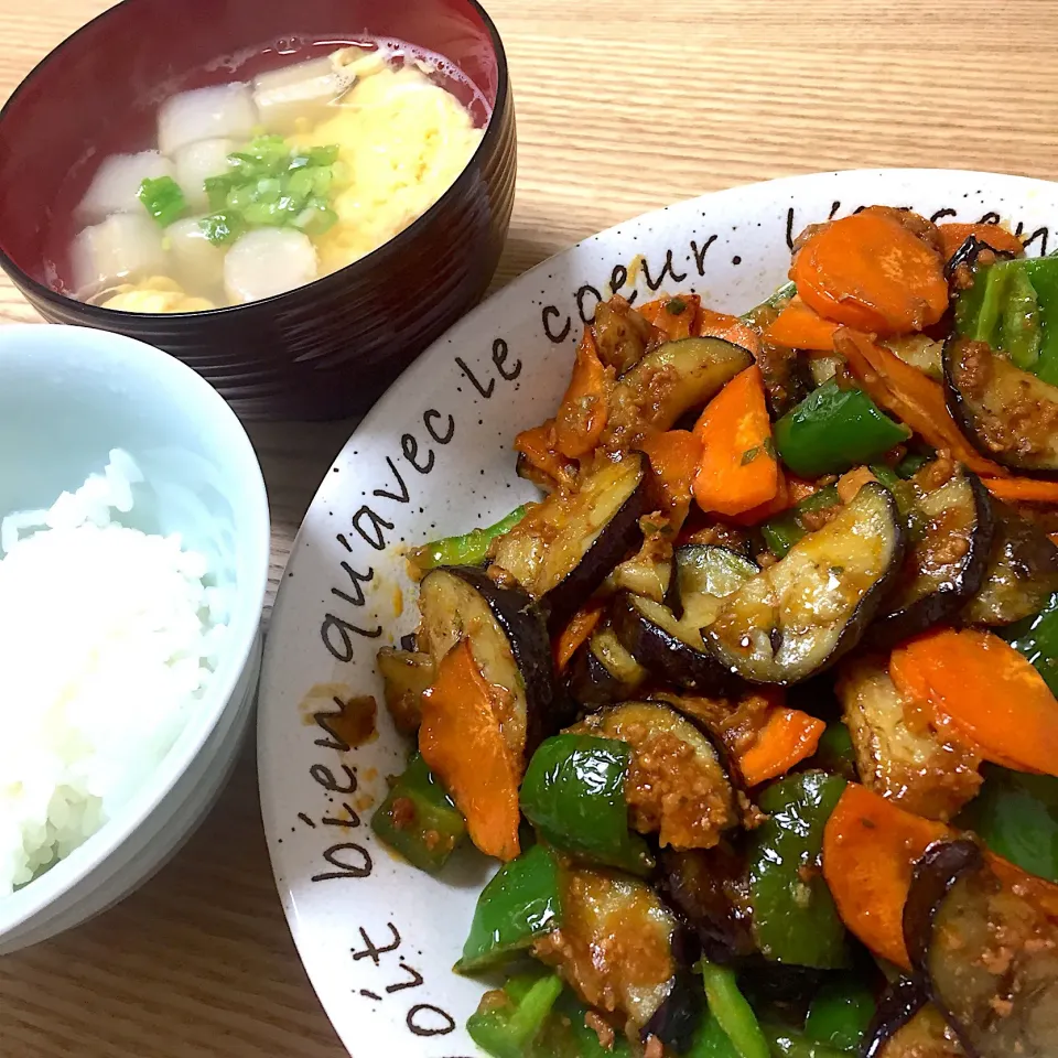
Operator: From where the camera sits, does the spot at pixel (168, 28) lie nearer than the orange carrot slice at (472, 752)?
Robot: no
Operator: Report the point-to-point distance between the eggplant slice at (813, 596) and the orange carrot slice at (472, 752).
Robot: around 8.8 centimeters
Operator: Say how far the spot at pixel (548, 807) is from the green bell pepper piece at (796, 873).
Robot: around 5.6 centimeters
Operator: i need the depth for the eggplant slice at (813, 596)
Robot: around 34.1 centimeters
